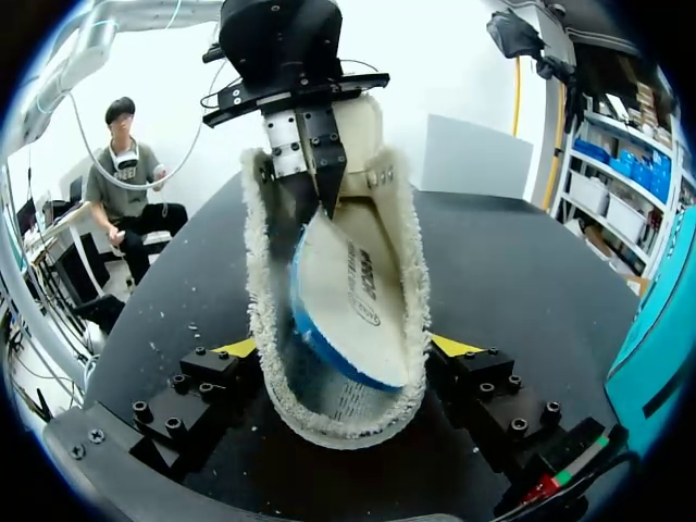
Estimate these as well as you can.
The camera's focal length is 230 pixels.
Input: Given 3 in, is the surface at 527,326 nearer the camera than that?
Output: no
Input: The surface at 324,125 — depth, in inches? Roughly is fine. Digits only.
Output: 5
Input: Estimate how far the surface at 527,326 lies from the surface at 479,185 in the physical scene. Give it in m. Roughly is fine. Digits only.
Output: 0.35
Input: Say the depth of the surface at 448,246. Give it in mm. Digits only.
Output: 226
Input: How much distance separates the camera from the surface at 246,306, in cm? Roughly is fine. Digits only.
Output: 15
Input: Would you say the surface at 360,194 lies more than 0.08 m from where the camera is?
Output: yes
